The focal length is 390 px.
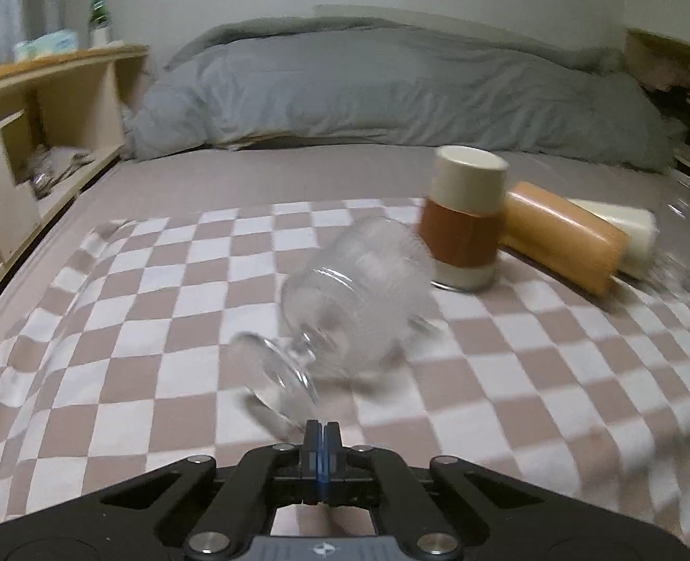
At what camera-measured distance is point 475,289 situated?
30.8cm

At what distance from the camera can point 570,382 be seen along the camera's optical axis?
22.7 centimetres

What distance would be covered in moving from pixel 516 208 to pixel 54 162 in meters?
0.861

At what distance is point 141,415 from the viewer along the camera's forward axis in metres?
0.195

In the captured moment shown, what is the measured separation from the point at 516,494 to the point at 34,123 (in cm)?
122.2

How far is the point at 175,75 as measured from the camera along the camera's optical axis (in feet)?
2.718

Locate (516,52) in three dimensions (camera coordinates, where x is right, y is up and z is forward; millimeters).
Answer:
(609, 837, 1110)

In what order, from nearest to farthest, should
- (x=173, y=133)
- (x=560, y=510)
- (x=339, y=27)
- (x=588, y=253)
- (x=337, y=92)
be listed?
(x=560, y=510) < (x=588, y=253) < (x=173, y=133) < (x=337, y=92) < (x=339, y=27)

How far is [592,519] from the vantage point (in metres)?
0.054

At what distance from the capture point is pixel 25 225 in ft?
1.455

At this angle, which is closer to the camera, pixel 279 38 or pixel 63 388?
pixel 63 388

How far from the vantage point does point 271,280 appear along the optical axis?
0.307m

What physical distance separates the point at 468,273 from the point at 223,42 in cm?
108.4

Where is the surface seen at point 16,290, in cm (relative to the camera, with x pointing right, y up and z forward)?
(-42.8, 0.7, 37.3)

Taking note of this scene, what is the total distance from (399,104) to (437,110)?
0.349ft

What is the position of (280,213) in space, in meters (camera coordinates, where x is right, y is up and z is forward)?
(-0.068, 0.073, 0.409)

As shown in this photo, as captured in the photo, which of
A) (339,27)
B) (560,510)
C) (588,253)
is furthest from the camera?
(339,27)

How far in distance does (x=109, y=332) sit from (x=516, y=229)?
0.360 meters

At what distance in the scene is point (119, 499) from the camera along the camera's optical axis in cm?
6.6

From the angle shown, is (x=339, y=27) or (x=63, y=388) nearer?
(x=63, y=388)

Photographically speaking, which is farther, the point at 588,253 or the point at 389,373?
the point at 588,253

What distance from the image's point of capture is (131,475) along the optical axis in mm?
162

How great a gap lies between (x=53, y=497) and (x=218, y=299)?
186 millimetres
